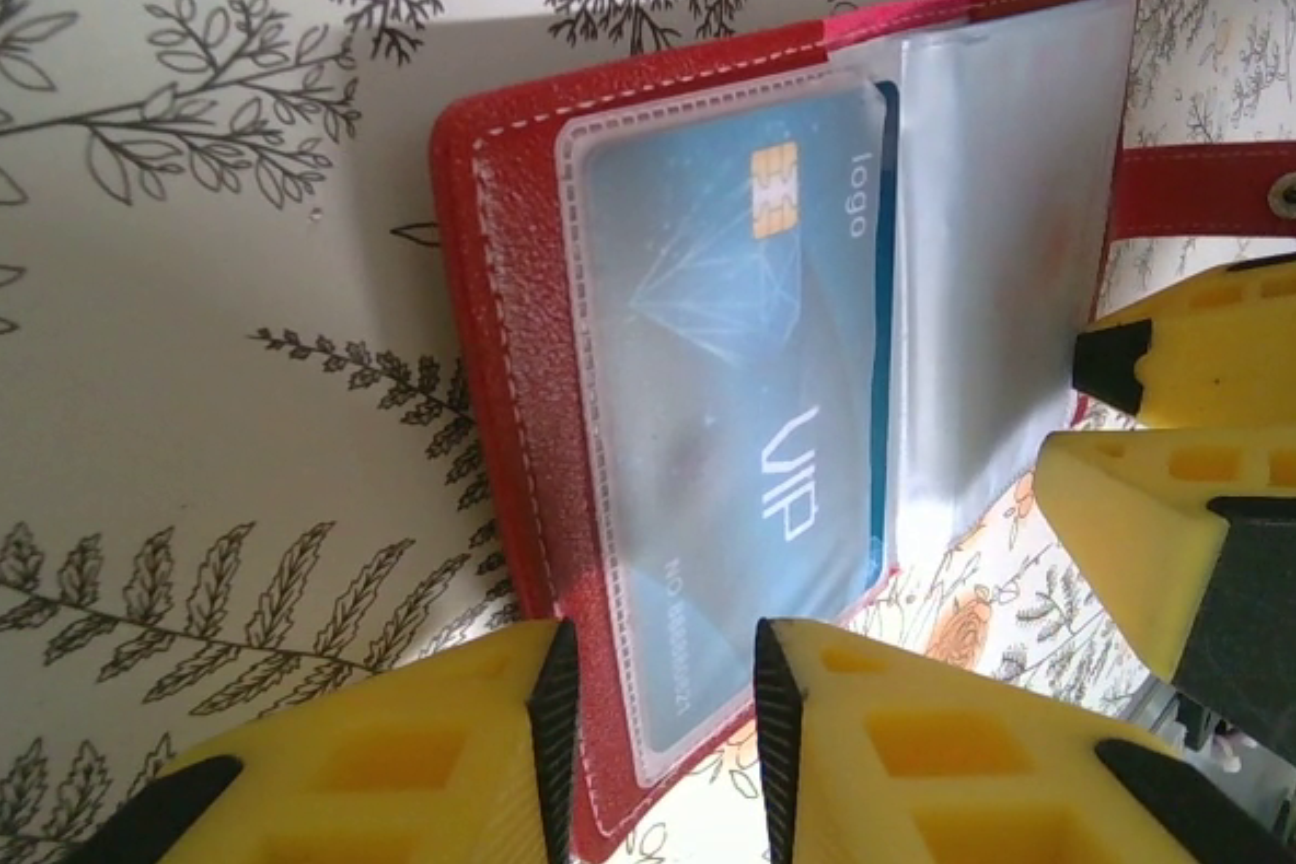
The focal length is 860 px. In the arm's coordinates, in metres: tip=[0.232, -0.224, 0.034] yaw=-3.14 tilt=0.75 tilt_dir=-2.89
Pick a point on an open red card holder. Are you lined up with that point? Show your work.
Open red card holder: pixel (513, 475)
Where the gripper would land if lowered vertically: (597, 609)
Error right in the image: about -0.011 m
Error up in the image: about 0.021 m
Image right, in the arm's axes = (cos(yaw), sin(yaw)) = (cos(-3.14), sin(-3.14)) = (-1.000, -0.002)
Image up, in the arm's axes = (-sin(yaw), cos(yaw)) = (0.002, -1.000)
Move = error right * image right + error up * image up = -0.011 * (-1.000, -0.002) + 0.021 * (0.002, -1.000) = (0.011, -0.021) m
Target = tip + move = (0.232, -0.224) + (0.011, -0.021) = (0.243, -0.245) m
Distance to move = sqrt(0.011^2 + (-0.021)^2) = 0.024 m
Lined up (within 0.02 m)? 0.024 >= 0.02, so no
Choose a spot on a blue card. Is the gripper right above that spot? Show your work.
Blue card: pixel (743, 388)
Where the gripper would land if lowered vertically: (597, 609)
Error right in the image: about 0.024 m
Error up in the image: about 0.023 m
Image right, in the arm's axes = (cos(yaw), sin(yaw)) = (cos(-3.14), sin(-3.14)) = (-1.000, -0.002)
Image up, in the arm's axes = (-sin(yaw), cos(yaw)) = (0.002, -1.000)
Move = error right * image right + error up * image up = 0.024 * (-1.000, -0.002) + 0.023 * (0.002, -1.000) = (-0.024, -0.023) m
Target = tip + move = (0.232, -0.224) + (-0.024, -0.023) = (0.208, -0.247) m
Distance to move = sqrt((-0.024)^2 + (-0.023)^2) = 0.033 m
Lined up (within 0.02 m)? 0.033 >= 0.02, so no
